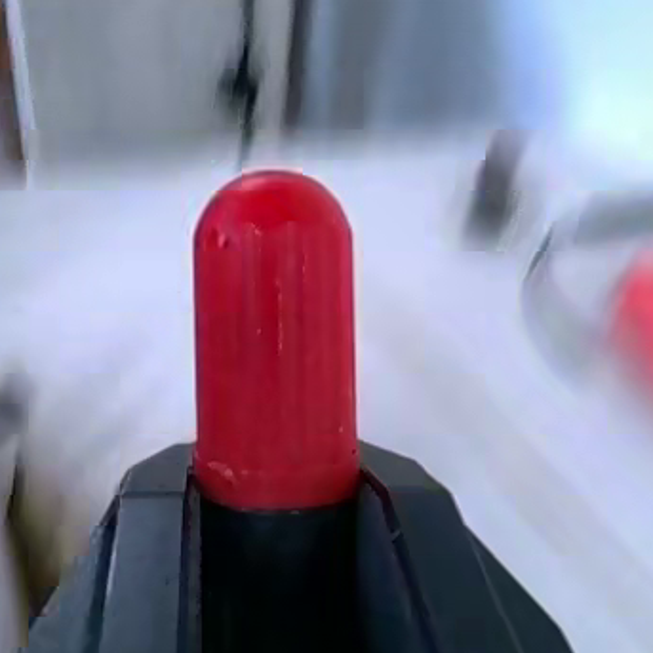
The object referred to as the red cap at pixel 273,328 is roughly 3.5 centimetres long.
Side to side, the width of the red cap at pixel 273,328 is about 1.7 centimetres.
The red cap at pixel 273,328 has a depth from the camera of 7.6 centimetres.
